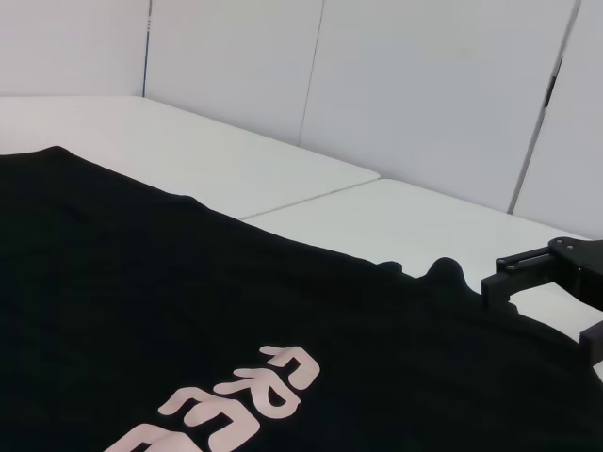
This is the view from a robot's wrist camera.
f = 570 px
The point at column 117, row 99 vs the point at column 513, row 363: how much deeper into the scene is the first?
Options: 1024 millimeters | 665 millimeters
665 millimeters

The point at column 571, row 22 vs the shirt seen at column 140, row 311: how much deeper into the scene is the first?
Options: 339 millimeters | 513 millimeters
339 millimeters

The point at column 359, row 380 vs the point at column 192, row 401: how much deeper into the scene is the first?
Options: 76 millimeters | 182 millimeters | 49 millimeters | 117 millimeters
49 millimeters

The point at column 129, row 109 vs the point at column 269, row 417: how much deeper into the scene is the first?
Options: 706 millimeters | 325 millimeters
706 millimeters

